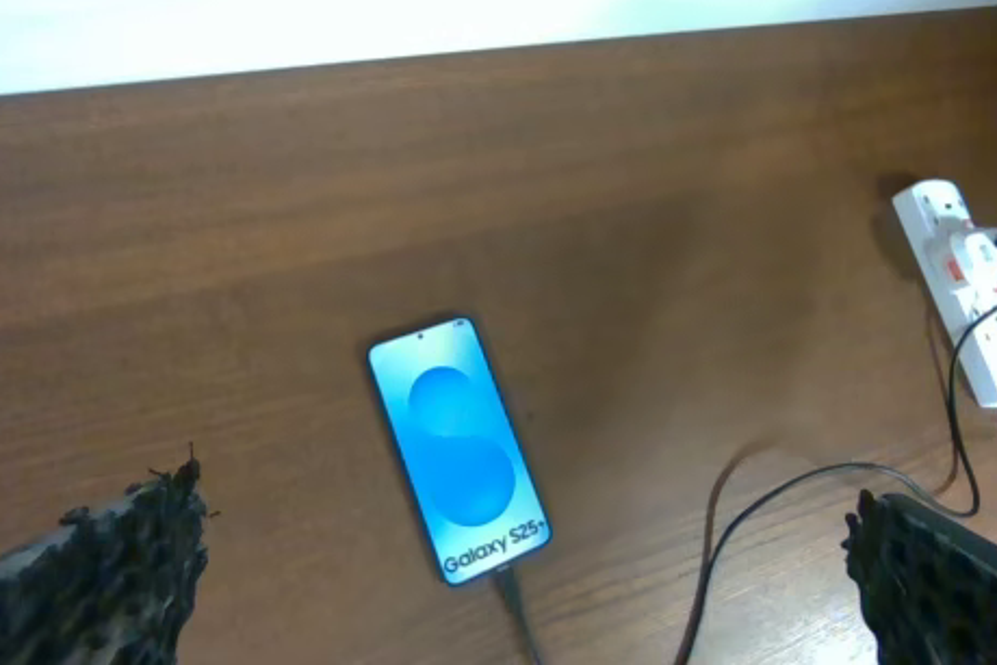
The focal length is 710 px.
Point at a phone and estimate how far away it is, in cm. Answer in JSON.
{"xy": [484, 516], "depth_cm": 44.2}
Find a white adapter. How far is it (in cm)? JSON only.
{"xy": [965, 265], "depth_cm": 58.5}
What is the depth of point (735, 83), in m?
0.639
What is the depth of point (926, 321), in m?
0.622
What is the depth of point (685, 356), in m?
0.534
